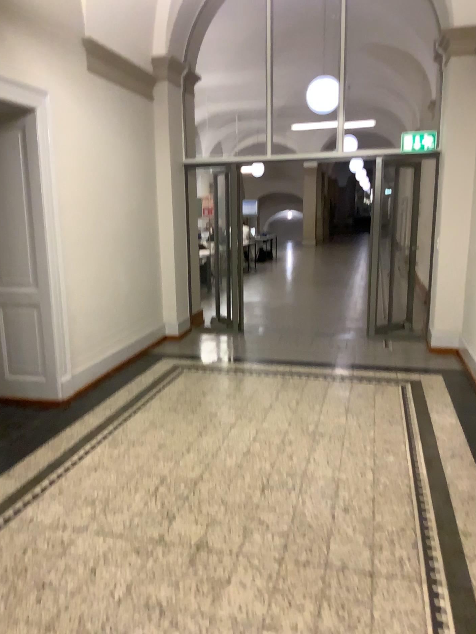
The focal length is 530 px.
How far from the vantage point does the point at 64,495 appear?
2.92 meters

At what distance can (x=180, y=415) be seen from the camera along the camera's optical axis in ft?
13.1

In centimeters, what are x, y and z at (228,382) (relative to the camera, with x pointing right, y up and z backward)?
(-9, -57, -468)

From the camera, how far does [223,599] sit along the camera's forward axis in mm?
2158

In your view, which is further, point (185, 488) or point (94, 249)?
point (94, 249)

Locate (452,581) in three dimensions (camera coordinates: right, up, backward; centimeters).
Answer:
(90, -111, -225)

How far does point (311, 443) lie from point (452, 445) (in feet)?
2.98

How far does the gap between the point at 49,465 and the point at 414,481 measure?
7.07ft

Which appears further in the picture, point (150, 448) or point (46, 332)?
point (46, 332)

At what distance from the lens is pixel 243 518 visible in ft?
8.85

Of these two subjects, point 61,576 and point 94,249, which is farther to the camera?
point 94,249

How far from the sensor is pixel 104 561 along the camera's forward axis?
2384mm

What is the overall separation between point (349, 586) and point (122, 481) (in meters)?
1.42

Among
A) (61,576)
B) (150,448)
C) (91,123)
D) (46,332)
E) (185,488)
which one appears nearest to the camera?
(61,576)

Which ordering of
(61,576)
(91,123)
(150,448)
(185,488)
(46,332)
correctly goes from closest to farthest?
(61,576) < (185,488) < (150,448) < (46,332) < (91,123)

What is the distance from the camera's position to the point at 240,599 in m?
2.16

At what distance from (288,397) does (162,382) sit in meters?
1.15

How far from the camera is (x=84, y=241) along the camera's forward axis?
15.6 ft

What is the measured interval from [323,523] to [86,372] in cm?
282

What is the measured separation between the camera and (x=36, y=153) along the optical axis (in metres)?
4.07

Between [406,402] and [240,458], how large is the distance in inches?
61.6

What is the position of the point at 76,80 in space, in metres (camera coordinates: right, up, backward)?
(-1.37, 2.01, -4.51)

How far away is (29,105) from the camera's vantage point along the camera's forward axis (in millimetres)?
3943
